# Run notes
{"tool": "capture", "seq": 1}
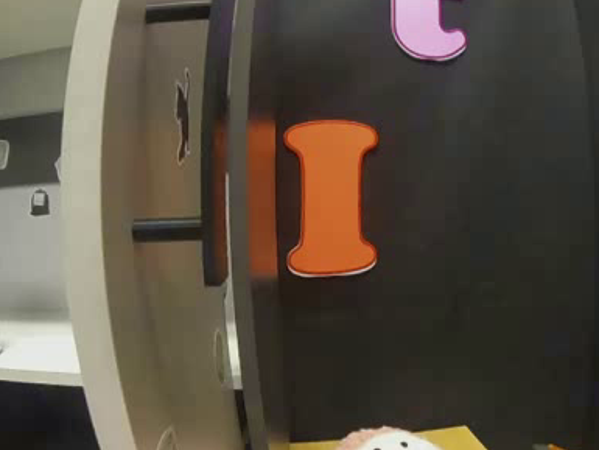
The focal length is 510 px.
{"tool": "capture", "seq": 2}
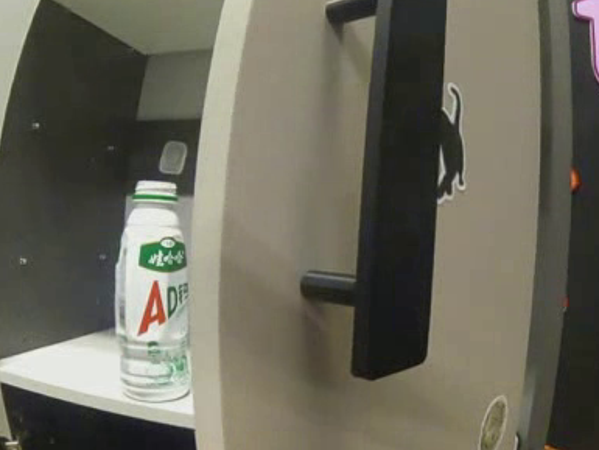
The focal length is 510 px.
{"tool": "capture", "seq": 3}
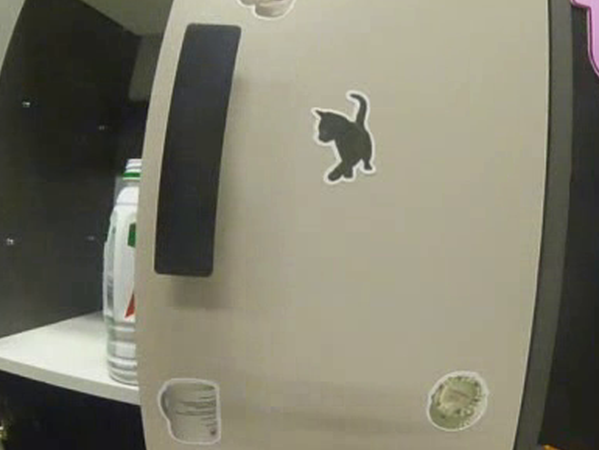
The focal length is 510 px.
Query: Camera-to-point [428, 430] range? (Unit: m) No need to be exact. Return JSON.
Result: {"value_m": 0.31}
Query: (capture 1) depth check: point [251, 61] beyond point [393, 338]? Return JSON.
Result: {"value": false}
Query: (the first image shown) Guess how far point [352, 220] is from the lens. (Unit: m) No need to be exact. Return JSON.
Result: {"value_m": 0.93}
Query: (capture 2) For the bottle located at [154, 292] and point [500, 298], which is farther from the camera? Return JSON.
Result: {"value": "bottle located at [154, 292]"}
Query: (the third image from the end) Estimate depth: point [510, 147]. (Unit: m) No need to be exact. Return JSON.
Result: {"value_m": 0.94}
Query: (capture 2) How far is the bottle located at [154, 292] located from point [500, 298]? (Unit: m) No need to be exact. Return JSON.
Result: {"value_m": 0.28}
